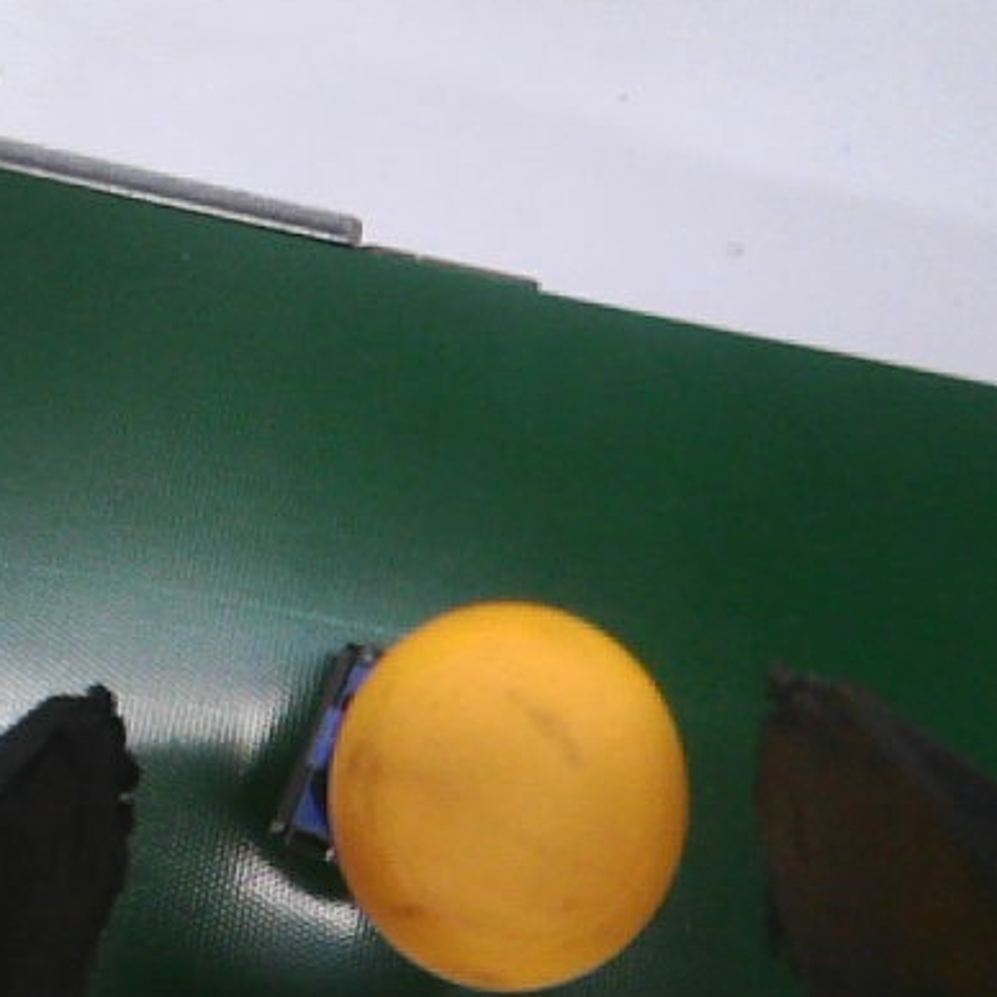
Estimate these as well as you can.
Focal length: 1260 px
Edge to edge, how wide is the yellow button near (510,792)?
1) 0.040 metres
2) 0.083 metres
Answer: 1
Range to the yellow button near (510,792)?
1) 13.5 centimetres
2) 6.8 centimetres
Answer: 1
